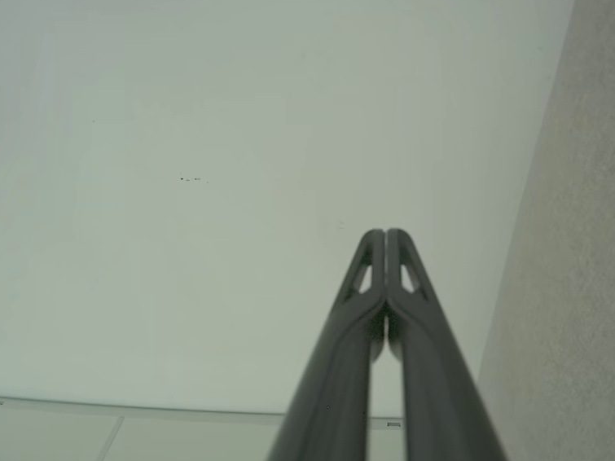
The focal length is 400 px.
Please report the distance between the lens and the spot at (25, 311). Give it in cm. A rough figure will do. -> 81 cm
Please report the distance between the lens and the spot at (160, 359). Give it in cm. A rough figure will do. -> 83 cm
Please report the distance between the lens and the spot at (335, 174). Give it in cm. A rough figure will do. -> 58 cm
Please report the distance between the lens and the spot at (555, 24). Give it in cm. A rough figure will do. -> 44 cm
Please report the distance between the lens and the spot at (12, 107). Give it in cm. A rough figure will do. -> 62 cm
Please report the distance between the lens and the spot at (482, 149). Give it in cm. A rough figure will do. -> 52 cm
